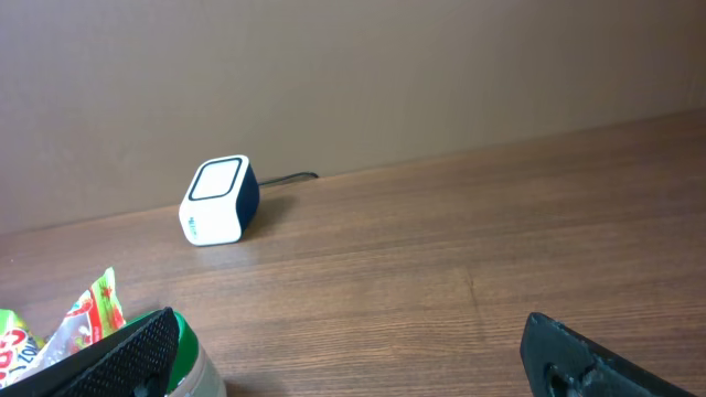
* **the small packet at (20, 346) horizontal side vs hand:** left
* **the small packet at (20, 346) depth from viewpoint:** 12.8 in
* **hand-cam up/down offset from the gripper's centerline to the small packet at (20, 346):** 7.4 in down
